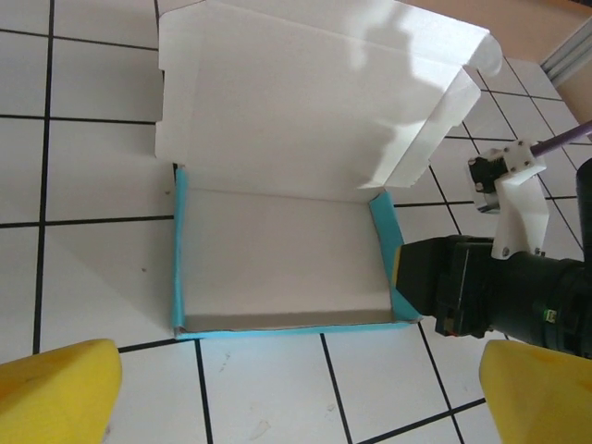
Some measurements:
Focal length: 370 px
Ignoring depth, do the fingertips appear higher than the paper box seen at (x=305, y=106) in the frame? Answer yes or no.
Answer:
No.
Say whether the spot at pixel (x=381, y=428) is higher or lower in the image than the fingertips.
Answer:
Lower.
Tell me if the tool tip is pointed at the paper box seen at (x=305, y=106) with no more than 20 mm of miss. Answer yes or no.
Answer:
No.
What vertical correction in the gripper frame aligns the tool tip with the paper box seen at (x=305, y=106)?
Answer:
Up 30 mm.
